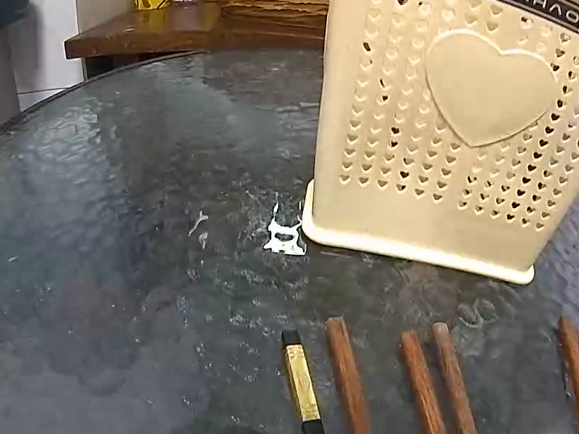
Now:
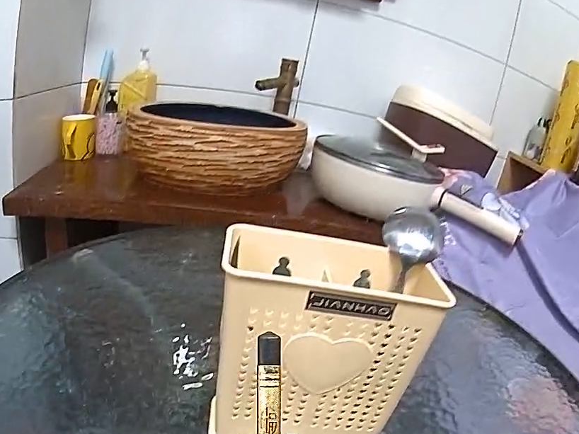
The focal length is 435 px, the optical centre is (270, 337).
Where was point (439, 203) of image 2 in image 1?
hidden
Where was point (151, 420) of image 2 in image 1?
[218, 205]
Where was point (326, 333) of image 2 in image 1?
[491, 36]
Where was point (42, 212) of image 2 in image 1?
[110, 50]
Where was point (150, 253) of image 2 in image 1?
[232, 63]
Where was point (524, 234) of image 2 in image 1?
out of view
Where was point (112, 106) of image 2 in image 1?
out of view
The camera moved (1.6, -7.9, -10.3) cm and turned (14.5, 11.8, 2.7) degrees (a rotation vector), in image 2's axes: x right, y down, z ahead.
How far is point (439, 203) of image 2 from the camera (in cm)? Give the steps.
Same point in image 1: hidden, so can't triangulate
Depth ≈ 79.2 cm
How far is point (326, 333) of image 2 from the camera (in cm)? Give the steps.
Same point in image 1: (491, 36)
Lens distortion: too large to triangulate
Depth ≈ 25.9 cm
